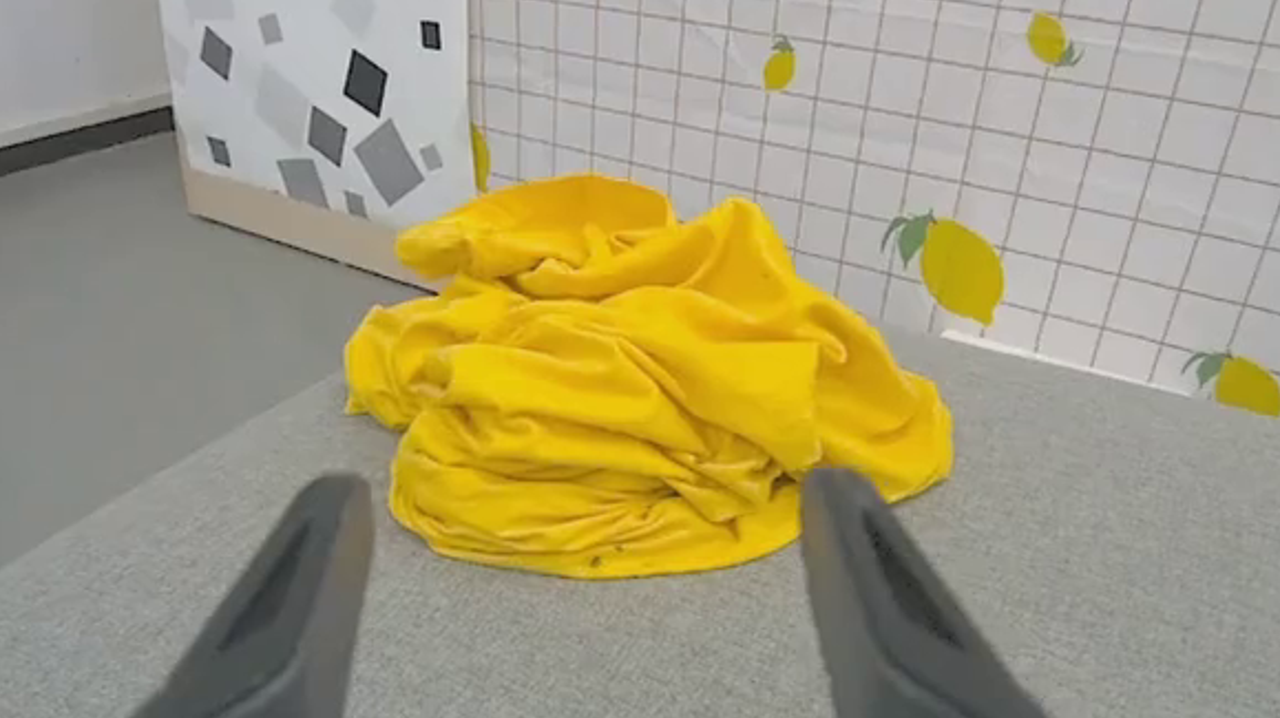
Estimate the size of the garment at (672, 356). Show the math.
Real size: about 15.8 cm
Edges: (391, 466), (830, 296)
Size in pixels = sqrt((830 - 391)^2 + (466 - 296)^2) = 471 px
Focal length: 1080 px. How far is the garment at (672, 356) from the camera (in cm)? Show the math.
Depth = focal length * real size / size in pixels = 1080 * 15.8 / 471 = 36.2 cm
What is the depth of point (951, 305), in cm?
101.2
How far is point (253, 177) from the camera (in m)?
1.486
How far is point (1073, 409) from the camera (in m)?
0.454
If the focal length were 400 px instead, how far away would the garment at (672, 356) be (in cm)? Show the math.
Depth = focal length * real size / size in pixels = 400 * 15.8 / 471 = 13.4 cm
